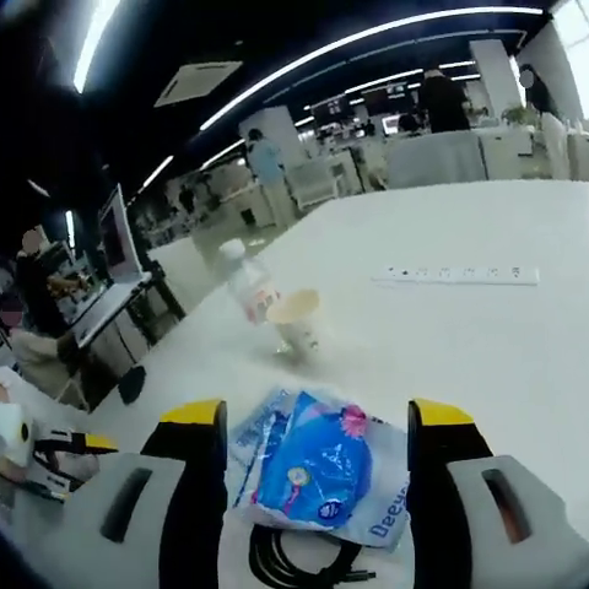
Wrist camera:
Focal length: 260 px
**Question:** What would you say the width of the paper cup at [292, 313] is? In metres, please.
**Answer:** approx. 0.054 m

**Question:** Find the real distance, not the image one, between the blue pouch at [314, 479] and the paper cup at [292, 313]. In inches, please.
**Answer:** approx. 7.9 in

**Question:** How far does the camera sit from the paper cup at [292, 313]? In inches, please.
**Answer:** approx. 12.8 in

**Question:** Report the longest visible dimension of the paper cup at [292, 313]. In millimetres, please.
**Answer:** approx. 78 mm

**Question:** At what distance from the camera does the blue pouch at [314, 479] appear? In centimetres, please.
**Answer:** approx. 16.8 cm

